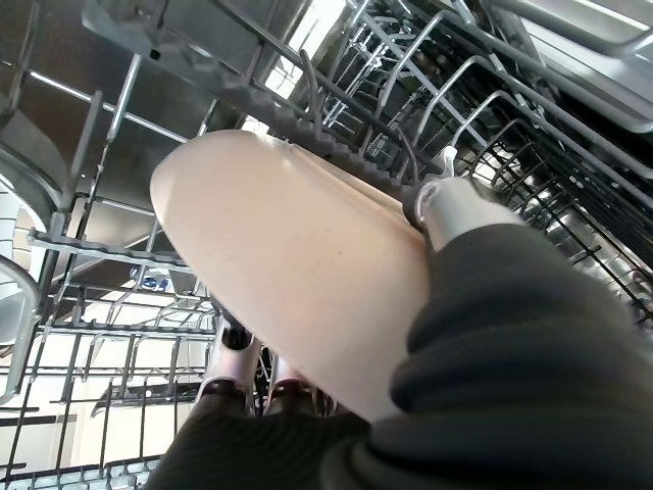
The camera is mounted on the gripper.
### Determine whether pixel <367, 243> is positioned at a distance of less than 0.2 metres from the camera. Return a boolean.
True

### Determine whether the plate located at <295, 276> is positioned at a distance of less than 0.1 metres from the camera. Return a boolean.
True

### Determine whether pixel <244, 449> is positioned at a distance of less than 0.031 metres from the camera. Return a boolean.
False

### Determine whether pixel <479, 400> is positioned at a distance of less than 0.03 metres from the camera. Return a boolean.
False

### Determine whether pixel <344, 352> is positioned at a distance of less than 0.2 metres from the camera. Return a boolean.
True

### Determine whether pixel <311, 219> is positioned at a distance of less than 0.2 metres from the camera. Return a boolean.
True

